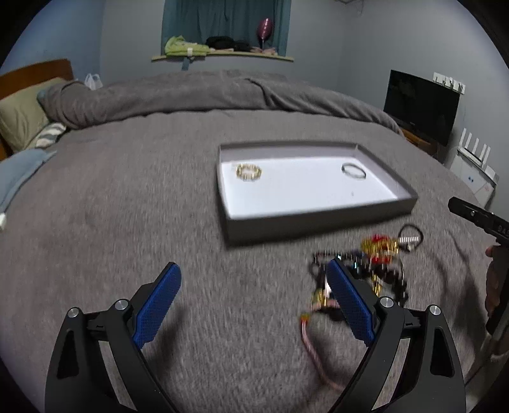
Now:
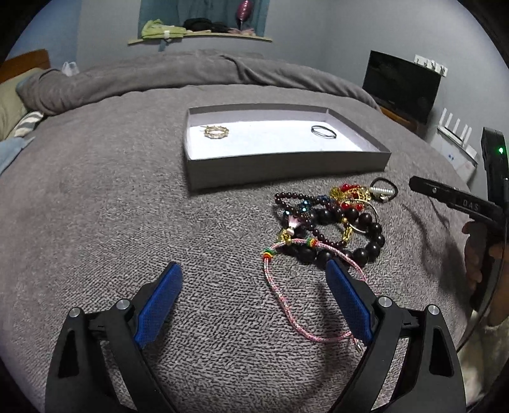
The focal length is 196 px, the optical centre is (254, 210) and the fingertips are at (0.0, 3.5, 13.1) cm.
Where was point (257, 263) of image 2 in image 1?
[295, 325]
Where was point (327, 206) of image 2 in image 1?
[359, 262]
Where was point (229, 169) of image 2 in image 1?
[265, 225]
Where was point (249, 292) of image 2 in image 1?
[288, 351]
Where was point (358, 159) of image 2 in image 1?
[387, 207]
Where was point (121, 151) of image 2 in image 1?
[150, 187]
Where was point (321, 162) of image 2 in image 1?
[353, 213]
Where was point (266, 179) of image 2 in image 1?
[301, 232]
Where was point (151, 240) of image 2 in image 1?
[193, 298]
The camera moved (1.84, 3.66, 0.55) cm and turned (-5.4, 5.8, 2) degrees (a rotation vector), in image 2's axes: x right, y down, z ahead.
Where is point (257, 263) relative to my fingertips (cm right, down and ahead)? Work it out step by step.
Same point in image 1: (295, 325)
Lens distortion: too large to triangulate
Estimated depth: about 13.4 cm
Right of the camera: about 0.2 cm
Down from the camera: about 3.8 cm
From the fingertips = (right, down, depth) - fingertips = (0.2, 3.8, 13.4) - (0.0, 3.5, 13.1) = (0.2, 0.3, 0.3) cm
Would closing now pinch that exact spot? yes
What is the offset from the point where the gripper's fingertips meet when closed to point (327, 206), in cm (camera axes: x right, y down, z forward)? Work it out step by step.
Same point in image 1: (359, 262)
Lens distortion: too large to triangulate
Estimated depth: about 17.4 cm
Right of the camera: about 6.8 cm
Down from the camera: about -0.3 cm
From the fingertips = (right, down, depth) - fingertips = (6.8, -0.3, 17.4) - (0.0, 3.5, 13.1) = (6.8, -3.8, 4.3) cm
Would closing now pinch that exact spot? no
